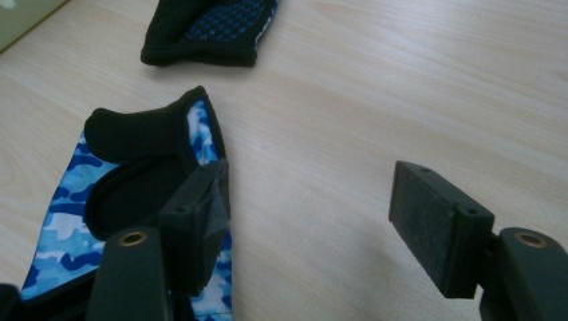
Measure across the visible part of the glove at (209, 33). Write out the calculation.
True size ≈ 7.0 cm
Opposite edges: (148, 33), (263, 33)
Size in pixels = 263 - 148 = 115 px
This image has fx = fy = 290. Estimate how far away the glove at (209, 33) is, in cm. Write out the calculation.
Depth = focal length * true size / size in pixels = 290 * 7.0 / 115 = 17.7 cm
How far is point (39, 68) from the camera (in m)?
0.193
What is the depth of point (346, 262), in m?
0.118
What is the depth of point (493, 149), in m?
0.135
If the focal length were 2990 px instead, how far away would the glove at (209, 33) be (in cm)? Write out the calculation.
Depth = focal length * true size / size in pixels = 2990 * 7.0 / 115 = 182.0 cm
